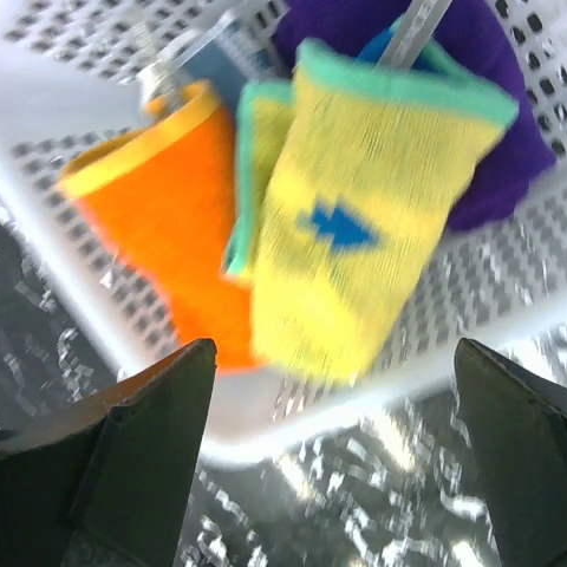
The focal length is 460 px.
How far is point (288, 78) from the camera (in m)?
0.247
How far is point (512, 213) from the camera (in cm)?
23.1
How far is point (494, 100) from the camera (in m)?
0.168
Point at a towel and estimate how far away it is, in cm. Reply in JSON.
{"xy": [385, 144], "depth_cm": 17.4}
